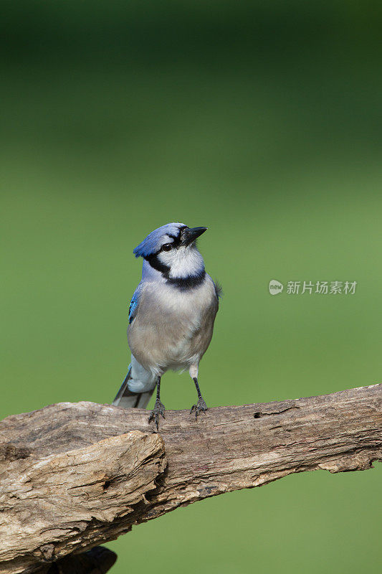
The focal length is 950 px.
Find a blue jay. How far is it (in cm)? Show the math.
Location: (168, 316)
Edge pixels: (157, 430), (183, 224)
Size in the image = √((183 - 157)² + (430 - 224)²) = 208 px
True size ≈ 20.0 cm
Depth = focal length × true size / size in the image = 950 × 20.0 / 208 = 91.3 cm
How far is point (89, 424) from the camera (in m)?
0.82
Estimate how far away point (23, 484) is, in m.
0.76
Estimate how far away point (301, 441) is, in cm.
80.1
